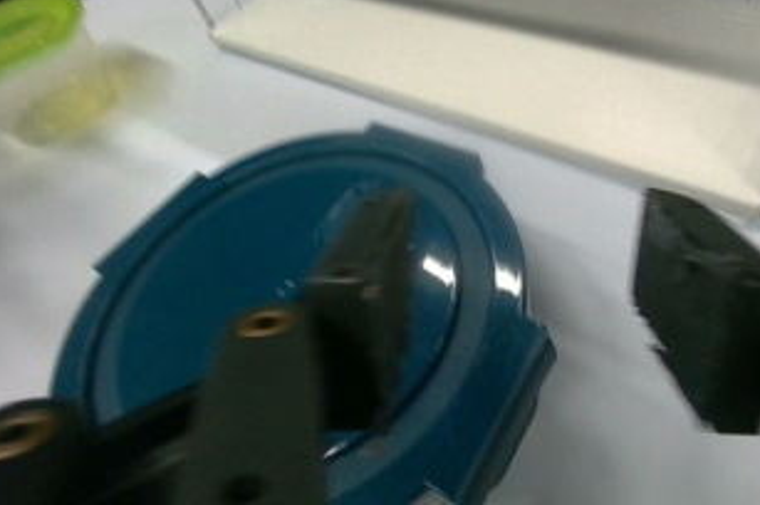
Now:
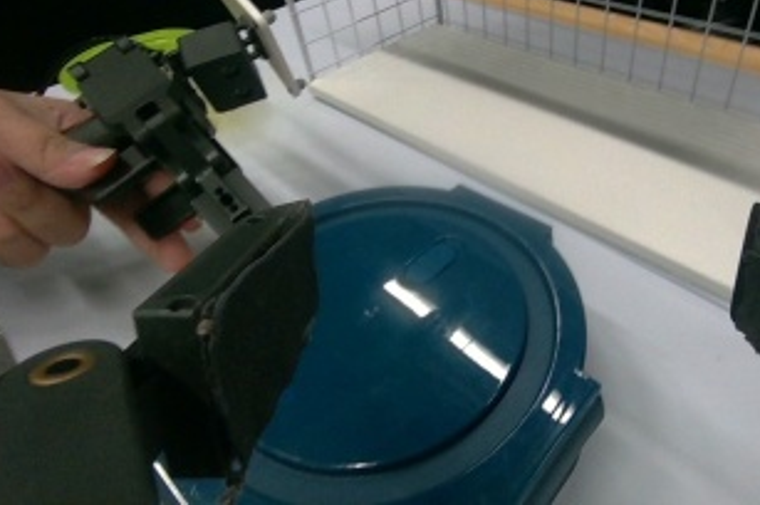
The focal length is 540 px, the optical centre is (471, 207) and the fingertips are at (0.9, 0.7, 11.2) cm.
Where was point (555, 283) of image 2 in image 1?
[487, 219]
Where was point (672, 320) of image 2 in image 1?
[627, 228]
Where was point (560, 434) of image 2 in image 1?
[513, 382]
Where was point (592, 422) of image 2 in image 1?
[545, 365]
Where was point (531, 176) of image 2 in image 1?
[461, 97]
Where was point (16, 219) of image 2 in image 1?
out of view
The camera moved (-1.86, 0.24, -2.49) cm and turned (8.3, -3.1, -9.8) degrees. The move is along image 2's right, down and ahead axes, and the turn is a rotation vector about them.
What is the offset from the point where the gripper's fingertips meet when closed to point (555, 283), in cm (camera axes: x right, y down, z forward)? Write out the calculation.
Match in image 1: (487, 219)
Lens distortion: small
Without the rotation = (487, 219) rotated by (-8.3, 3.1, 9.8) degrees = (508, 303)
Parallax in x = 508 - 555 = -47 px
Pixels from centre = 508 - 471 = 37 px
Depth = (focal length × move right - pixels from centre × move ahead) / parallax = (540 × (-1.86) - 37 × (-2.49)) / (-47) = (-1004.4 - (-92.13)) / (-47) = -912.27 / (-47) = 19.4 cm
Right of the camera = (x - centre x) × depth / focal length = (555 - 471) × 19.4 / 540 = 3.0 cm
Down from the camera = (y - centre y) × depth / focal length = (283 - 207) × 19.4 / 540 = 2.7 cm
Offset = (right, down, depth) - fingertips = (3.0, 2.7, 19.4) - (0.9, 0.7, 11.2) = (2.1, 2.0, 8.2) cm
If I closed now, would that point be between the fingertips? no
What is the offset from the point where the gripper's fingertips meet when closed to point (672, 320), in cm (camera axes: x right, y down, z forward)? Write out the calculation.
Match in image 1: (627, 228)
Lens distortion: small
Without the rotation = (627, 228) rotated by (-8.3, 3.1, 9.8) degrees = (650, 338)
Parallax in x = 650 - 672 = -22 px
Pixels from centre = 650 - 471 = 179 px
Depth = (focal length × move right - pixels from centre × move ahead) / parallax = (540 × (-1.86) - 179 × (-2.49)) / (-22) = (-1004.4 - (-445.71)) / (-22) = -558.69 / (-22) = 25.4 cm
Right of the camera = (x - centre x) × depth / focal length = (672 - 471) × 25.4 / 540 = 9.5 cm
Down from the camera = (y - centre y) × depth / focal length = (320 - 207) × 25.4 / 540 = 5.3 cm
Offset = (right, down, depth) - fingertips = (9.5, 5.3, 25.4) - (0.9, 0.7, 11.2) = (8.6, 4.6, 14.2) cm
If I closed now, would that point be between the fingertips? no
